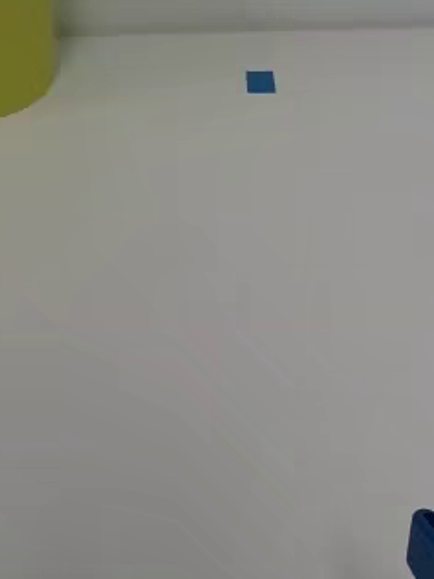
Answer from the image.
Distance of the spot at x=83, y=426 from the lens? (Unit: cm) 24.6 centimeters
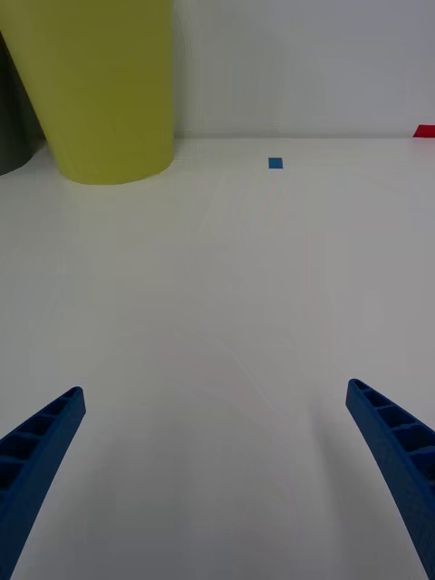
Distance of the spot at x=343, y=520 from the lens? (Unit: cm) 15.9 centimeters
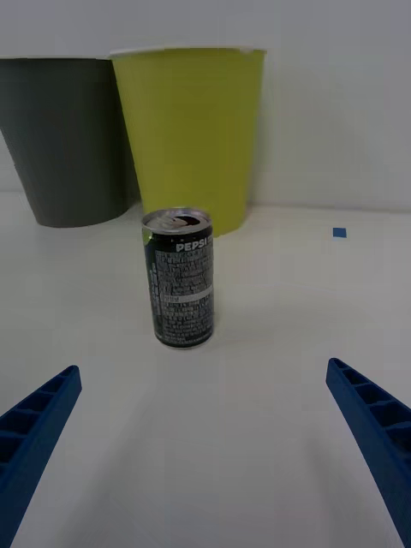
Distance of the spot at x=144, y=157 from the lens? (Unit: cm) 43.2 centimeters
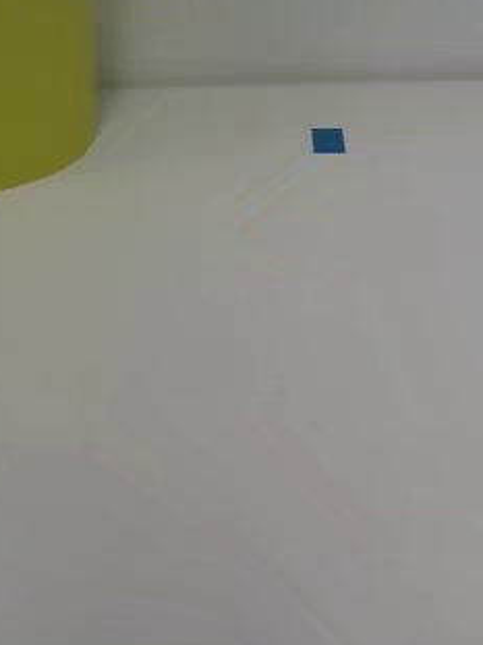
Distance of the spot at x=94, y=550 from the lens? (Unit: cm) 23.8 centimeters
